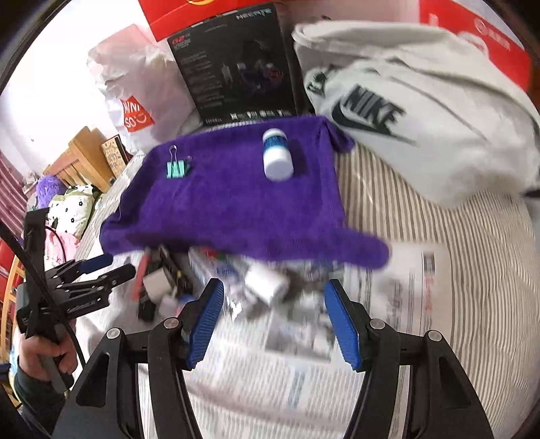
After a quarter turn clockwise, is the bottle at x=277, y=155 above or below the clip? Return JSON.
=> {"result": "below"}
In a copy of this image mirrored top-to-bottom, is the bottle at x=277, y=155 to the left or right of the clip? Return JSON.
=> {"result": "right"}
